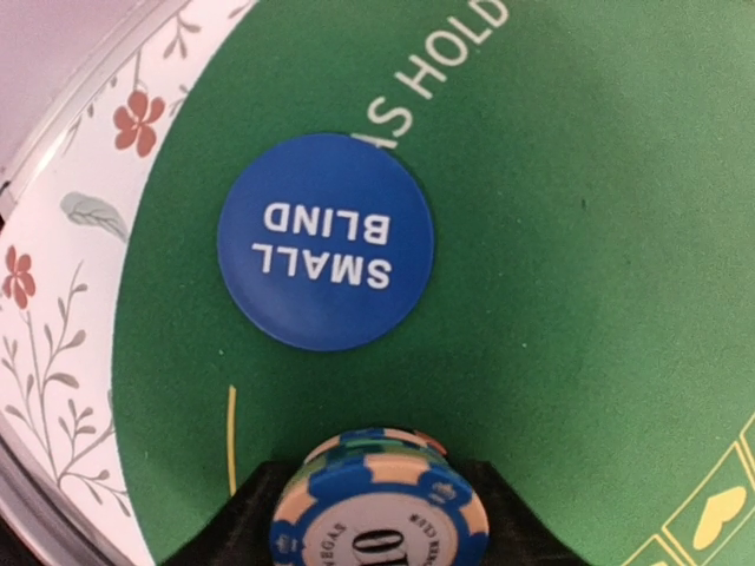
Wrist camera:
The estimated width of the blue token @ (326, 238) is 1.9 inches.
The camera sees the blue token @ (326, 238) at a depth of 3.4 inches.
